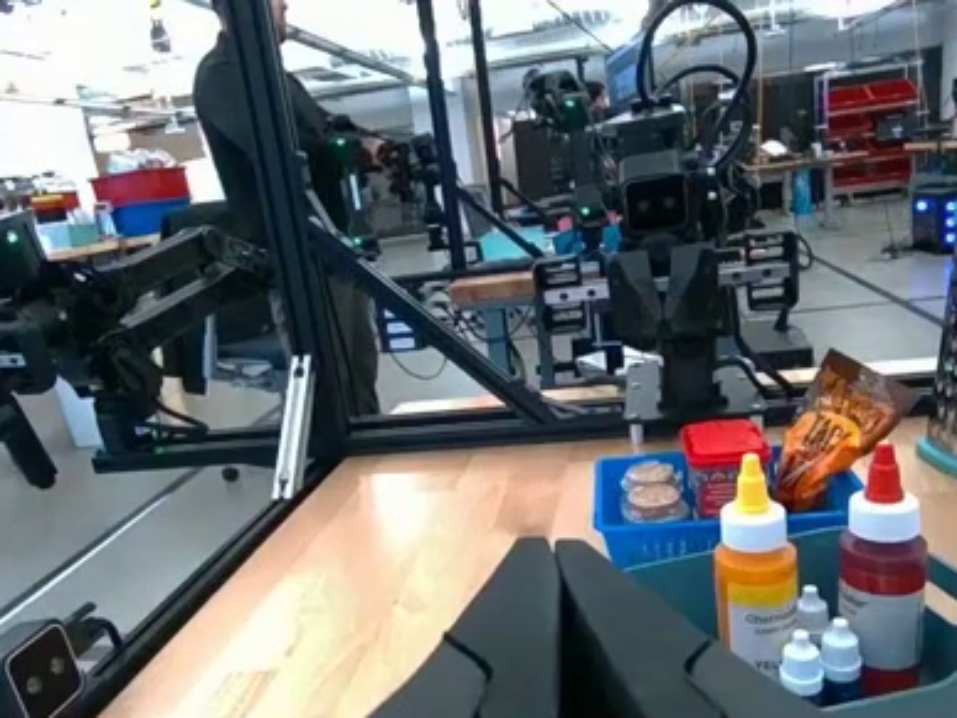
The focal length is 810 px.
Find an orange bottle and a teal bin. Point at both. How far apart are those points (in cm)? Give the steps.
Orange bottle: at (758, 558), depth ~ 34.2 cm
Teal bin: at (921, 714), depth ~ 31.8 cm
Gap across the image ~ 8.2 cm
Depth gap = 34.2 - 31.8 = 2.4 cm
Distance = sqrt(gap across the image**2 + depth gap**2) = sqrt(8.2**2 + 2.4**2) = 8.5 cm
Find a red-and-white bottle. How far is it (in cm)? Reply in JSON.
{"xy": [884, 563], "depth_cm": 33.6}
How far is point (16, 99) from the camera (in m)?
4.780
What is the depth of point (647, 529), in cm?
44.2
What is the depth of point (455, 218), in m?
2.219
